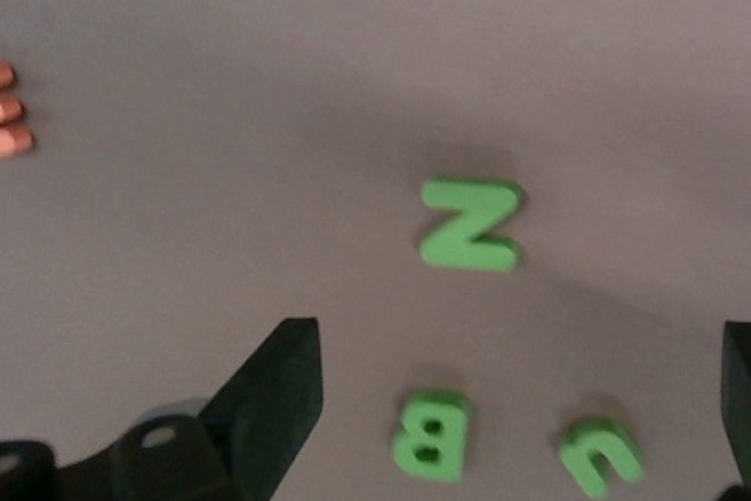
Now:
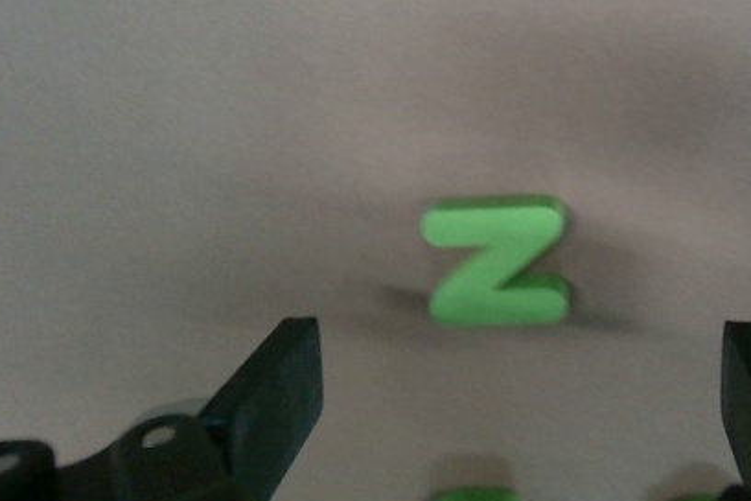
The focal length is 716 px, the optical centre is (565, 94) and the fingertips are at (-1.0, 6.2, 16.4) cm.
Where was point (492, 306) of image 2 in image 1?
[463, 254]
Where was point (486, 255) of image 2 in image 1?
[465, 216]
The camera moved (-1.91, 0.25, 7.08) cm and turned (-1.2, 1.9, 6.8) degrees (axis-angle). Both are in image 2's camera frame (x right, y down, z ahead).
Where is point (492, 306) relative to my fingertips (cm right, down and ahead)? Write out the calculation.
In image 1: (463, 254)
Lens distortion: small
With the camera's turn undone = (463, 254) rotated by (1.2, -1.9, -6.8) degrees = (458, 251)
Shift in y = 251 - 306 = -55 px
Pixels from centre = 251 - 94 = 157 px
Depth = (focal length * move down - pixels from centre * move ahead) / shift = (716 * 0.25 - 157 * 7.08) / (-55) = (179 - 1111.56) / (-55) = -932.56 / (-55) = 17.0 cm
Right of the camera = (x - centre x) * depth / focal length = (492 - 565) * 17.0 / 716 = -1.7 cm
Down from the camera = (y - centre y) * depth / focal length = (306 - 94) * 17.0 / 716 = 5.0 cm
Offset = (right, down, depth) - fingertips = (-1.7, 5.0, 17.0) - (-1.0, 6.2, 16.4) = (-0.7, -1.2, 0.6) cm
Would the fingertips close on that exact spot? maybe
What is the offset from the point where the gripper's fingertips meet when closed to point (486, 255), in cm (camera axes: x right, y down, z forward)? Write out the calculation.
In image 1: (465, 216)
Lens distortion: small
With the camera's turn undone = (465, 216) rotated by (1.2, -1.9, -6.8) degrees = (455, 214)
Shift in y = 214 - 255 = -41 px
Pixels from centre = 214 - 94 = 120 px
Depth = (focal length * move down - pixels from centre * move ahead) / shift = (716 * 0.25 - 120 * 7.08) / (-41) = (179 - 849.6) / (-41) = -670.6 / (-41) = 16.4 cm
Right of the camera = (x - centre x) * depth / focal length = (486 - 565) * 16.4 / 716 = -1.8 cm
Down from the camera = (y - centre y) * depth / focal length = (255 - 94) * 16.4 / 716 = 3.7 cm
Offset = (right, down, depth) - fingertips = (-1.8, 3.7, 16.4) - (-1.0, 6.2, 16.4) = (-0.8, -2.5, 0.0) cm
Would the fingertips close on that exact spot? no
